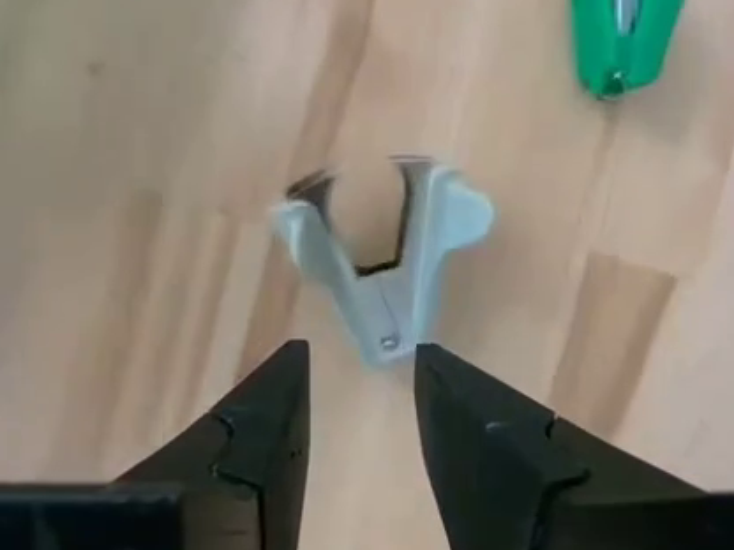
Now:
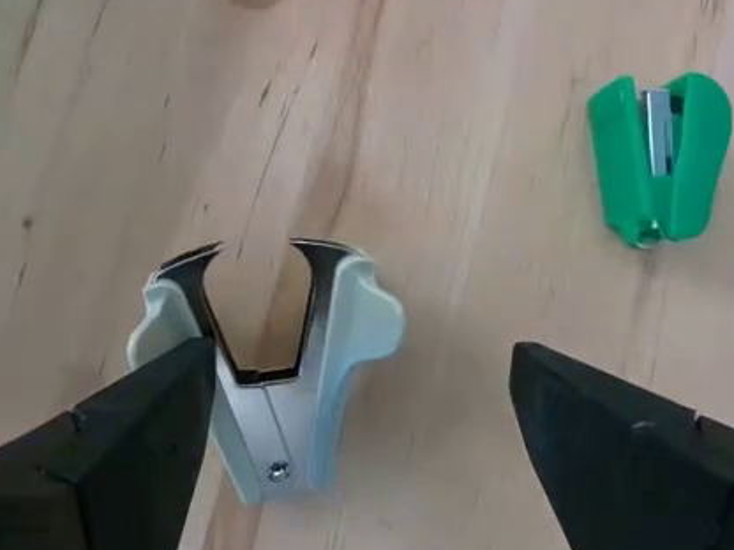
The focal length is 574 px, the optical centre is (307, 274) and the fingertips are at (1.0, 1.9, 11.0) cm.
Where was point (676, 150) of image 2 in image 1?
[639, 11]
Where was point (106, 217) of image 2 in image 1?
[161, 66]
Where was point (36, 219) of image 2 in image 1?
[99, 66]
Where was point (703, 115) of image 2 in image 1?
out of view
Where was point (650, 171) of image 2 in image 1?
[616, 30]
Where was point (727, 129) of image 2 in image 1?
out of view
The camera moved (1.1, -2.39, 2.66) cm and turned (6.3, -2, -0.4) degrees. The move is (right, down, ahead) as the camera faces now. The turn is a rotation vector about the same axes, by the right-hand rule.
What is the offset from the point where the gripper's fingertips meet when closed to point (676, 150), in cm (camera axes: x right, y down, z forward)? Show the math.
Same point in image 1: (639, 11)
Lens distortion: small
Corrected for the turn = (639, 11) rotated by (-6.3, 2, 0.4) degrees = (653, 82)
Disparity in y = 82 - 150 = -68 px
Pixels from centre = 82 - 274 = -192 px
Depth = (focal length * move down - pixels from centre * move ahead) / disparity = (574 * (-2.39) - (-192) * 2.66) / (-68) = (-1371.86 - (-510.72)) / (-68) = -861.14 / (-68) = 12.7 cm
Right of the camera = (x - centre x) * depth / focal length = (676 - 307) * 12.7 / 574 = 8.2 cm
Down from the camera = (y - centre y) * depth / focal length = (150 - 274) * 12.7 / 574 = -2.7 cm
From the fingertips = (right, down, depth) - fingertips = (8.2, -2.7, 12.7) - (1.0, 1.9, 11.0) = (7.2, -4.6, 1.7) cm
Would closing now pinch that exact spot? no
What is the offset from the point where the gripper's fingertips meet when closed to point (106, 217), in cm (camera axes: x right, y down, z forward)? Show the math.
Same point in image 1: (161, 66)
Lens distortion: small
Corrected for the turn = (161, 66) rotated by (-6.3, 2, 0.4) degrees = (188, 135)
Disparity in x = 188 - 106 = 82 px
Pixels from centre = 188 - 307 = -119 px
Depth = (focal length * move right - pixels from centre * move ahead) / disparity = (574 * 1.1 - (-119) * 2.66) / 82 = (631.4 - (-316.54)) / 82 = 947.94 / 82 = 11.6 cm
Right of the camera = (x - centre x) * depth / focal length = (106 - 307) * 11.6 / 574 = -4.1 cm
Down from the camera = (y - centre y) * depth / focal length = (217 - 274) * 11.6 / 574 = -1.2 cm
From the fingertips = (right, down, depth) - fingertips = (-4.1, -1.2, 11.6) - (1.0, 1.9, 11.0) = (-5.1, -3.1, 0.6) cm
Would closing now pinch that exact spot? no
